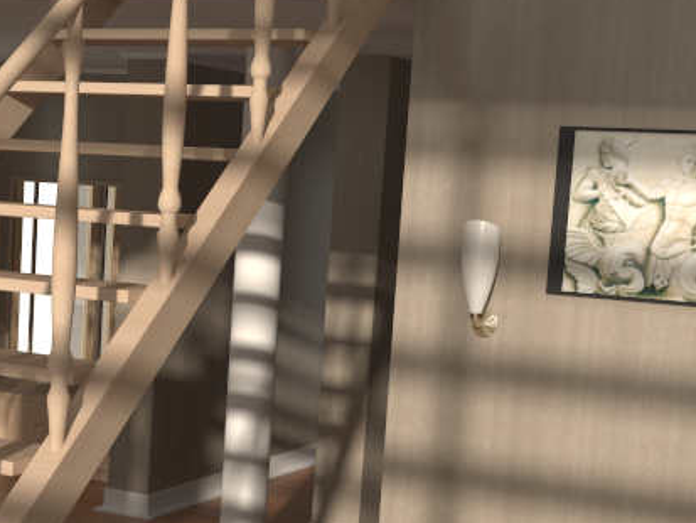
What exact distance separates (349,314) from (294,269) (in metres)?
1.94

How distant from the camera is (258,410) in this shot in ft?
20.9

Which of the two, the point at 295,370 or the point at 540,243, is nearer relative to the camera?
the point at 540,243

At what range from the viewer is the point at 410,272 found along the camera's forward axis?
15.4 feet

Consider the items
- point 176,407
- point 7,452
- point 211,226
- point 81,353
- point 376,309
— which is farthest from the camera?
point 81,353

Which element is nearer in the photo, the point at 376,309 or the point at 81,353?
the point at 376,309

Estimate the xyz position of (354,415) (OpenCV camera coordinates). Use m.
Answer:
(0.03, 0.75, 7.25)

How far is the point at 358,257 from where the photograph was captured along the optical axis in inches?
284

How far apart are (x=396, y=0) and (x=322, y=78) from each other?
3.42 ft

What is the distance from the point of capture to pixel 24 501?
118 inches

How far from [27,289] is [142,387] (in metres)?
0.40

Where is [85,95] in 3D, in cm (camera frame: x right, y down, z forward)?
(-76, -48, 429)

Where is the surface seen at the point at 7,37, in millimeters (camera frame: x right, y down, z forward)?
(-1637, -1075, 7155)

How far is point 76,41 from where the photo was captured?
9.96 feet

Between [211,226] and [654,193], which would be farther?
[654,193]

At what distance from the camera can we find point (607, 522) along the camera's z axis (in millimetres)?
4457

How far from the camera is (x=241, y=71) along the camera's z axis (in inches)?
327

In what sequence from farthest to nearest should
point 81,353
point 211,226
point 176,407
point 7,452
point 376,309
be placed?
1. point 81,353
2. point 176,407
3. point 376,309
4. point 211,226
5. point 7,452

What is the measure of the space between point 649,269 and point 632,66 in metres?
0.58

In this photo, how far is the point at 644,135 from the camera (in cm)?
438

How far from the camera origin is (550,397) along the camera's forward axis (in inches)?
178

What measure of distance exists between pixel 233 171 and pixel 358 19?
76 cm

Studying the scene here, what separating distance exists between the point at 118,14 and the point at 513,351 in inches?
89.1
